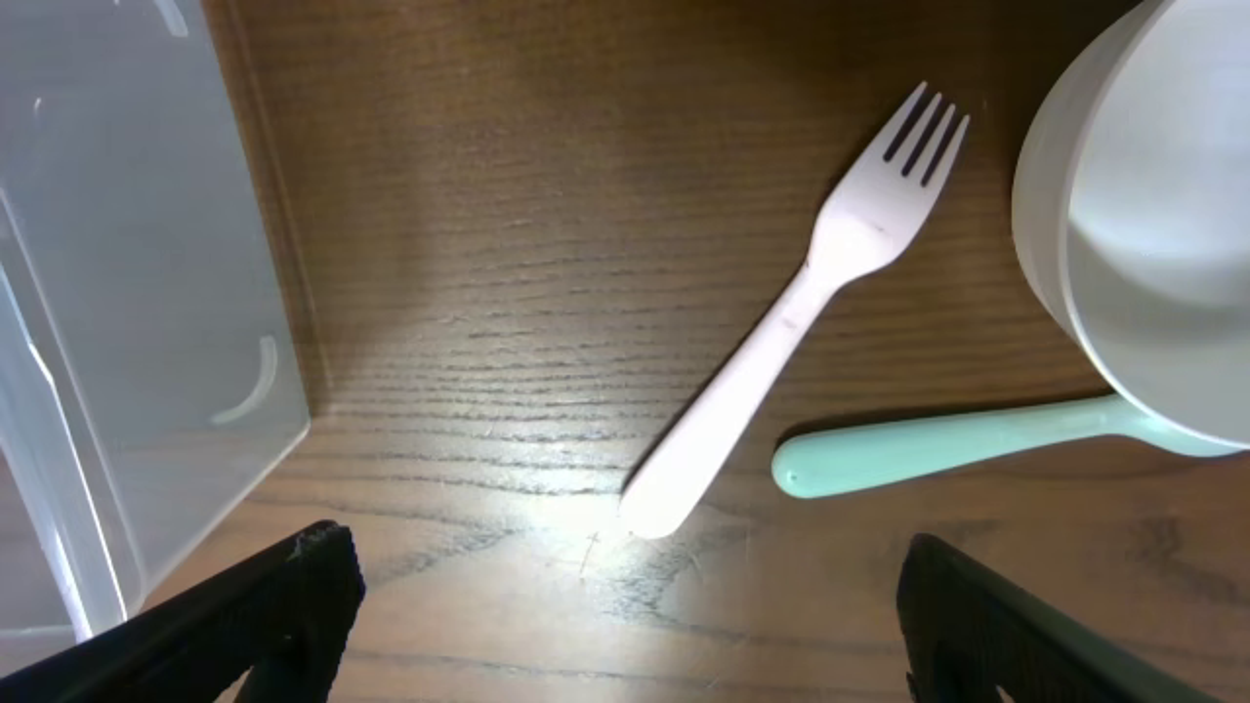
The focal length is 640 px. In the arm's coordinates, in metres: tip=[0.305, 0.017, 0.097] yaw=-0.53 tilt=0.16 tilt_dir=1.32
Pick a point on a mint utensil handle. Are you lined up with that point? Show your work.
Mint utensil handle: pixel (848, 459)
Spot straight below the gripper: (637, 365)
Gap right in the picture ≈ 0.068 m
Gap up in the picture ≈ -0.029 m
Picture right, in the arm's axes = (cos(yaw), sin(yaw)) = (cos(-0.53), sin(-0.53)) = (0.863, -0.506)
Picture up, in the arm's axes = (-sin(yaw), cos(yaw)) = (0.506, 0.863)
Move = gap right × picture right + gap up × picture up = 0.068 × (0.863, -0.506) + (-0.029) × (0.506, 0.863) = (0.044, -0.059) m
Goal = tip + move = (0.305, 0.017) + (0.044, -0.059) = (0.349, -0.042) m
Length of the move = √(0.044² + (-0.059)²) = 0.074 m
Lined up (within 0.02 m)? 0.074 ≥ 0.02, so no
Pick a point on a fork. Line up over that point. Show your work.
Fork: pixel (874, 211)
Spot straight below the gripper: (637, 365)
Gap right in the picture ≈ 0.064 m
Gap up in the picture ≈ 0.049 m
Picture right, in the arm's axes = (cos(yaw), sin(yaw)) = (cos(-0.53), sin(-0.53)) = (0.863, -0.506)
Picture up, in the arm's axes = (-sin(yaw), cos(yaw)) = (0.506, 0.863)
Move = gap right × picture right + gap up × picture up = 0.064 × (0.863, -0.506) + 0.049 × (0.506, 0.863) = (0.080, 0.010) m
Goal = tip + move = (0.305, 0.017) + (0.080, 0.010) = (0.385, 0.027) m
Length of the move = √(0.080² + 0.010²) = 0.081 m
Lined up before moving (within 0.02 m)? 0.081 ≥ 0.02, so no
